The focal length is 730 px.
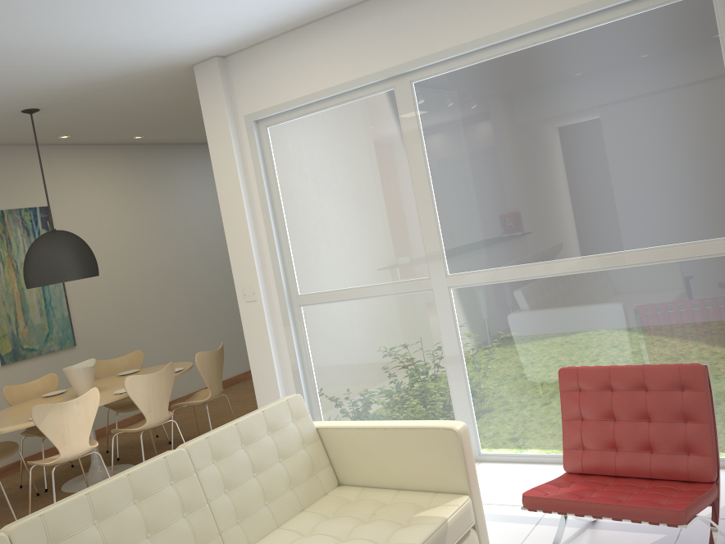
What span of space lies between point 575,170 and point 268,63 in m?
2.42

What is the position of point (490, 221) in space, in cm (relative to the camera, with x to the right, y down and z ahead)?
(82, -32, 465)

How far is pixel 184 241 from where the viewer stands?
30.1 feet

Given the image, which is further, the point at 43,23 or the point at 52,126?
the point at 52,126

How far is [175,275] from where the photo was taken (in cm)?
898

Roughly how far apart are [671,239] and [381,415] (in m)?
2.38

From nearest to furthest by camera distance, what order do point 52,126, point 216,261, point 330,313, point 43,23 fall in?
point 43,23 < point 330,313 < point 52,126 < point 216,261

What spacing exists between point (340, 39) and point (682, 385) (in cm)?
314

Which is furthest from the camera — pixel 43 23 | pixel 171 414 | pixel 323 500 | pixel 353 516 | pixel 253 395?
pixel 253 395

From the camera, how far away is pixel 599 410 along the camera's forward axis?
3.51m

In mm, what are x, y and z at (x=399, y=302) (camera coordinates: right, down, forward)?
(262, 212, 5110)

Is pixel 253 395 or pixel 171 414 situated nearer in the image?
pixel 171 414

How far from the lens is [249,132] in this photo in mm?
5542

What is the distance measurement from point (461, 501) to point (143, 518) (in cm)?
132

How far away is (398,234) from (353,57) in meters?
1.25

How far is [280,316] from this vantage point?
5649 mm

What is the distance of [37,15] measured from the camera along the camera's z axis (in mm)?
4017

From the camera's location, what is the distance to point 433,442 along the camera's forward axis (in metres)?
3.32

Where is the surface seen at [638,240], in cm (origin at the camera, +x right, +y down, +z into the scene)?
(159, -18, 417)

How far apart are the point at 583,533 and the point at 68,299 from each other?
595 cm

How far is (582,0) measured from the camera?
406cm

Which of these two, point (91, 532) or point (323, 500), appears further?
point (323, 500)

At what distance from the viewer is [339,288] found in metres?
5.38
